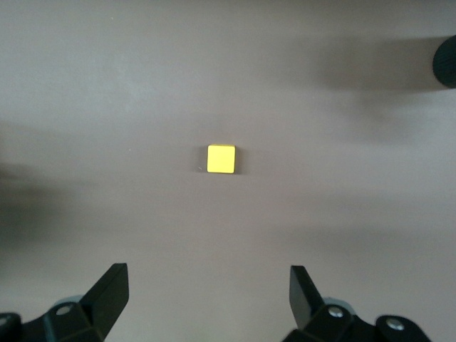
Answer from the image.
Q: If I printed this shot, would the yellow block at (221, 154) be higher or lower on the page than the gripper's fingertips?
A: higher
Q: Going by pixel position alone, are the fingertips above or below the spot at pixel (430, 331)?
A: above
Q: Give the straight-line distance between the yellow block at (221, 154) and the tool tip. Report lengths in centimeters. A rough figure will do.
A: 35cm
